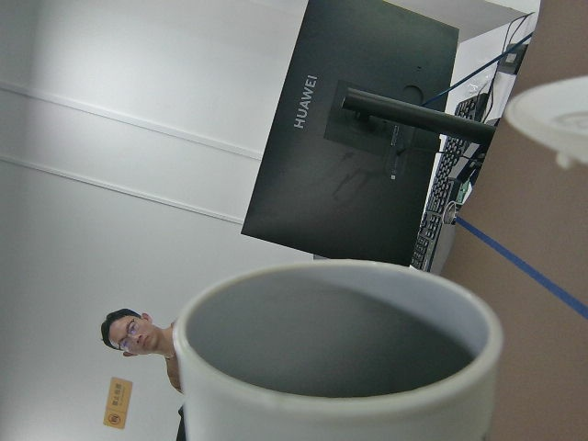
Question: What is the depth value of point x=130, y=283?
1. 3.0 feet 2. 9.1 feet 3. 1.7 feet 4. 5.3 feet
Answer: 2.

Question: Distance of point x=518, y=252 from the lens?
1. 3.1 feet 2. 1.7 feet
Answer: 2.

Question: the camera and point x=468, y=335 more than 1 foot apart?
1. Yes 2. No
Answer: 2.

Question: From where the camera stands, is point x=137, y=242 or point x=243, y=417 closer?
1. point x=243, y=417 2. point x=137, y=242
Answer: 1.

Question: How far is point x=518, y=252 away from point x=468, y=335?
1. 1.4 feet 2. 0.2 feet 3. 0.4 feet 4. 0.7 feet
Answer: 1.

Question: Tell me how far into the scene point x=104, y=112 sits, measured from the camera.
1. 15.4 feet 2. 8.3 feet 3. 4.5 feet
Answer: 2.

